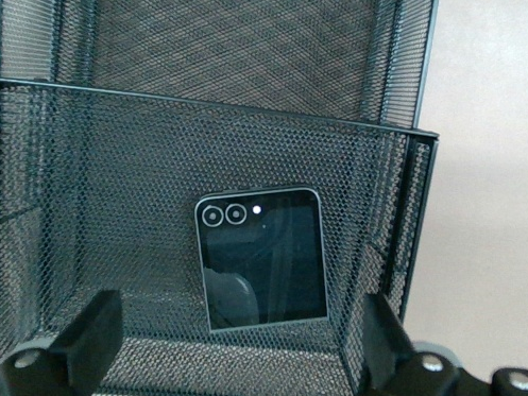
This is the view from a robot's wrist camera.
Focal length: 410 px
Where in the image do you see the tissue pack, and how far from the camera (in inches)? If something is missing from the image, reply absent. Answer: absent
Give the pixel coordinates of a small squarish black phone. If something is missing from the image, reply absent. Answer: (x=262, y=259)
